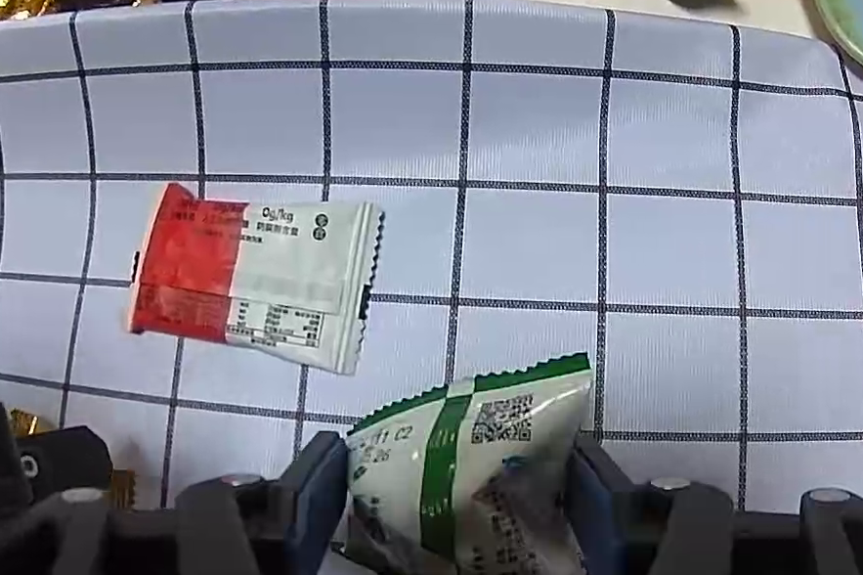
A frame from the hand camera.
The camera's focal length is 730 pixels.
> If I tell someone to run a cable straight from the camera to one object, which needs less cable, the green-and-white packet at pixel x=453, y=471 or the red-and-white packet at pixel x=274, y=278?
the green-and-white packet
> If motion from the green-and-white packet at pixel x=453, y=471's position to the red-and-white packet at pixel x=274, y=278's position continued one more equal step, would it end up to the left or right of the red-and-white packet at pixel x=274, y=278?
left
> Answer false or true: the green-and-white packet at pixel x=453, y=471 is to the left of the red-and-white packet at pixel x=274, y=278.
false
